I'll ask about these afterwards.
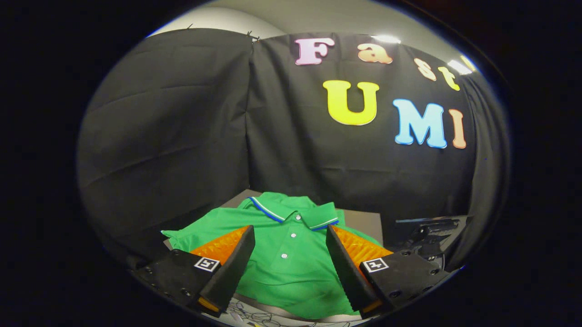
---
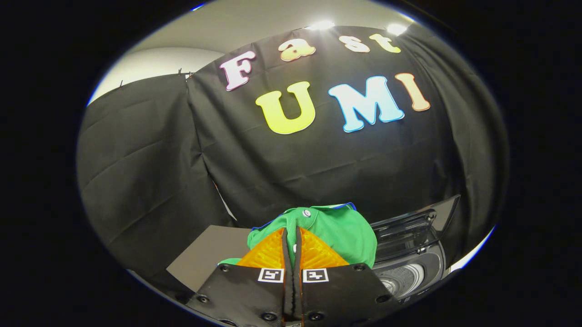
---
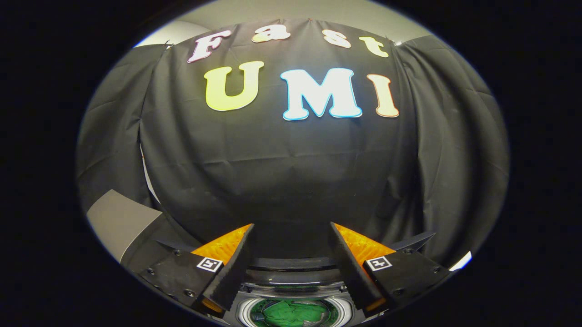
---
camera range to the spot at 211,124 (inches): 23.7
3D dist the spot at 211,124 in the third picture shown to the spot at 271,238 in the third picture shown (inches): 30.7
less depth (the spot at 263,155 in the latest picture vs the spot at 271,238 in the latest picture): spot at 263,155 in the latest picture
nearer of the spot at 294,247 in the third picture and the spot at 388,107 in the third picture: spot at 388,107 in the third picture
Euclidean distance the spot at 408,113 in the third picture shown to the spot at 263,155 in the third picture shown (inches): 32.5
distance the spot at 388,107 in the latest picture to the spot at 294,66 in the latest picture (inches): 21.2
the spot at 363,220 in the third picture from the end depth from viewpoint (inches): 10.5
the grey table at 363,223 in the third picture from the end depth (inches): 10.3
